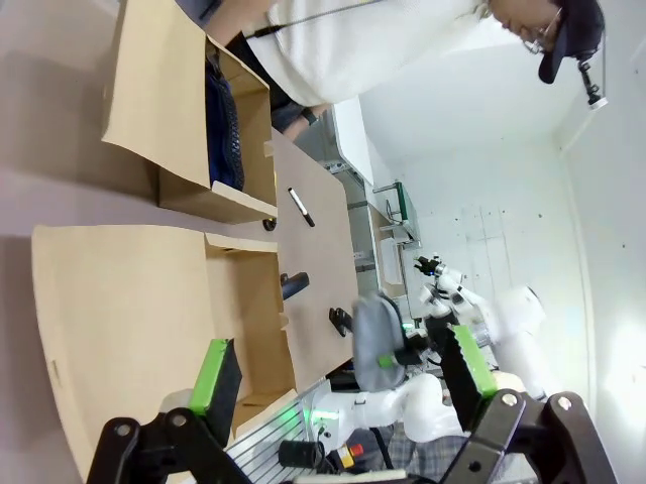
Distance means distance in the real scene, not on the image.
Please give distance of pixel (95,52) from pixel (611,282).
3.738 metres.
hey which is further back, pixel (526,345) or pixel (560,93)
Pixel (560,93).
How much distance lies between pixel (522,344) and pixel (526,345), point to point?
0.011 metres.
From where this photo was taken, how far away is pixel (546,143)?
3.223 metres.
